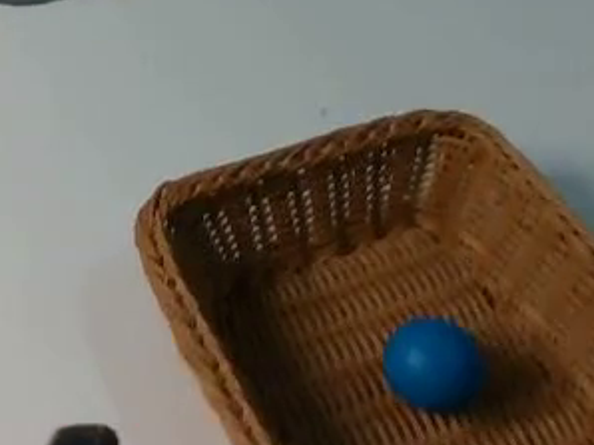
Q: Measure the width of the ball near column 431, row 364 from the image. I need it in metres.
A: 0.046 m
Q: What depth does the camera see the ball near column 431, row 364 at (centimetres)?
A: 53.8 cm
